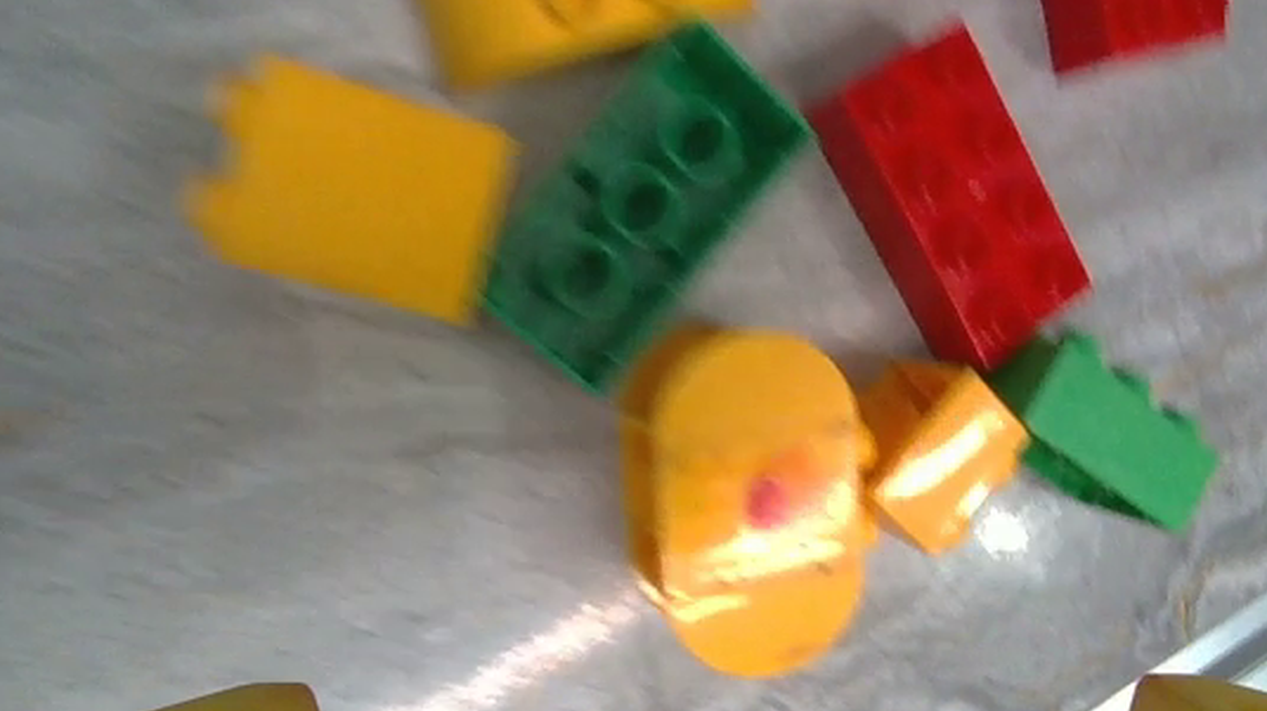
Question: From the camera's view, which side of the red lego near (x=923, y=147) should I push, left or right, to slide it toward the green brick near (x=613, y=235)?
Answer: Right

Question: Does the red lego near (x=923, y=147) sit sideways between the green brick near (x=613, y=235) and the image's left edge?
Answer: No

